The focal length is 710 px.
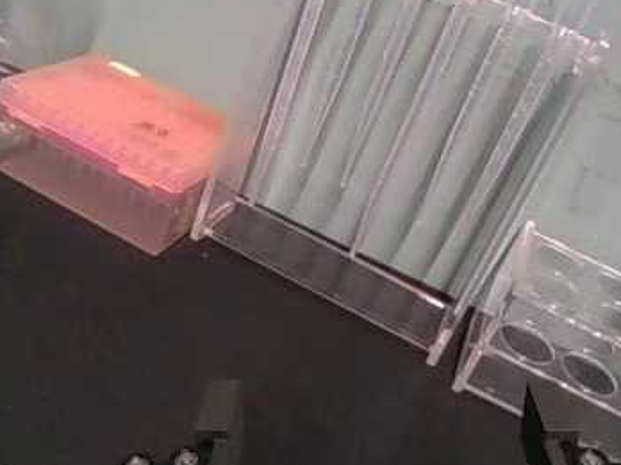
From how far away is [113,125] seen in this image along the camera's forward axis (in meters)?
0.376

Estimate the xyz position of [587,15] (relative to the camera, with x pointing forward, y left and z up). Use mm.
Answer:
(337, -139, 109)

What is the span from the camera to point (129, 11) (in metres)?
0.436

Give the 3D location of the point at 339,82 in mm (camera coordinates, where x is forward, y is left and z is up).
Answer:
(400, -17, 87)

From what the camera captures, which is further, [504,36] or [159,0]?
[159,0]

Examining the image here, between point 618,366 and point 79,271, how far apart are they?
28.3 cm

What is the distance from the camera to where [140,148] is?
14.43 inches

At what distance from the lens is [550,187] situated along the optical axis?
0.392 meters

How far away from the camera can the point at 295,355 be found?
1.154 feet

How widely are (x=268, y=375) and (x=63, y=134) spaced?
0.165 metres

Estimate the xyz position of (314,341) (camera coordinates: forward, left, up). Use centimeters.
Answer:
(36.4, -0.3, -5.5)

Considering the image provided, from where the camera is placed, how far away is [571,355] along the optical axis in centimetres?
37.9

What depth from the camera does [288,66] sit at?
40.5 cm

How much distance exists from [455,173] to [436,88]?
51 millimetres

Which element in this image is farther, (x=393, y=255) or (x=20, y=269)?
(x=393, y=255)

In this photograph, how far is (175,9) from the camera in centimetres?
42.5

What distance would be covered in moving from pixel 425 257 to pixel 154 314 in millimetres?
171

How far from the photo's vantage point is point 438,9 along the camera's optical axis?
0.361 meters

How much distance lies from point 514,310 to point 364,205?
0.110 metres

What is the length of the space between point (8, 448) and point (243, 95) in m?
0.216
